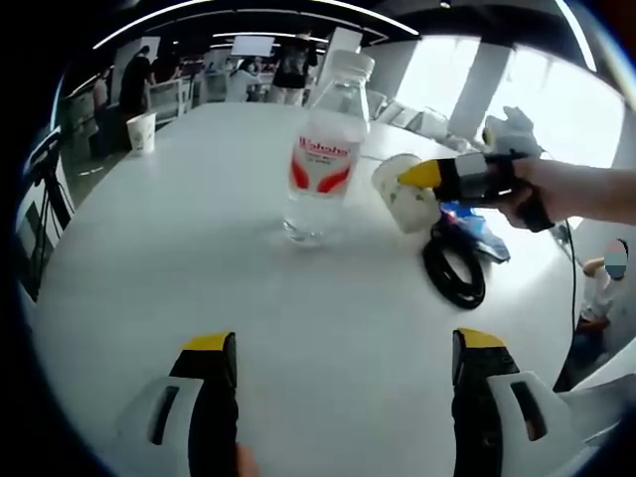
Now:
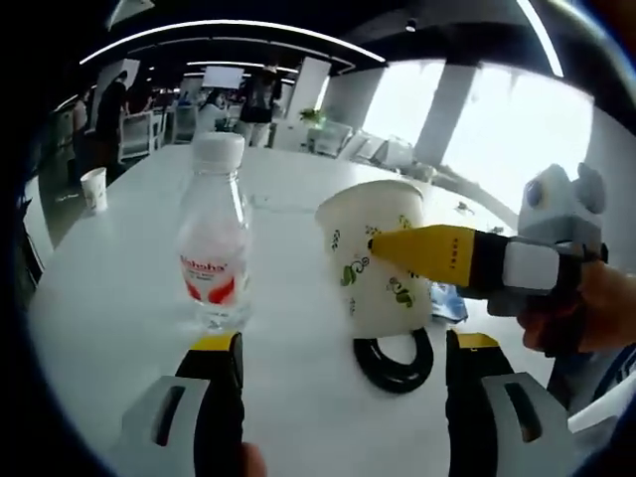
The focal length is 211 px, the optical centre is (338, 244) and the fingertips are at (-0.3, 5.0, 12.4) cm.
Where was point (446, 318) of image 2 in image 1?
[492, 256]
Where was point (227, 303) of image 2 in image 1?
[332, 194]
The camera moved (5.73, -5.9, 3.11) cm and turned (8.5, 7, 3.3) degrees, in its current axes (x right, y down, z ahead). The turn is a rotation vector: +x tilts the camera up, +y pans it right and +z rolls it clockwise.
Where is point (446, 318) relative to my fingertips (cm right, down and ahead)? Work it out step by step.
In image 1: (492, 256)
Lens distortion: too large to triangulate
Estimated depth ≈ 26.3 cm
Right of the camera ≈ 15.7 cm
Down from the camera ≈ 10.7 cm
From the fingertips = (right, down, depth) - fingertips = (15.7, 10.7, 26.3) - (-0.3, 5.0, 12.4) = (16.0, 5.7, 13.9) cm
Between the fingers? no
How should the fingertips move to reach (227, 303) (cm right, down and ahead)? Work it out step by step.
In image 1: (332, 194)
Lens distortion: too large to triangulate
Estimated depth ≈ 13.9 cm
Right of the camera ≈ -8.4 cm
Down from the camera ≈ 4.4 cm
From the fingertips = (right, down, depth) - fingertips = (-8.4, 4.4, 13.9) - (-0.3, 5.0, 12.4) = (-8.1, -0.6, 1.5) cm
Between the fingers? no
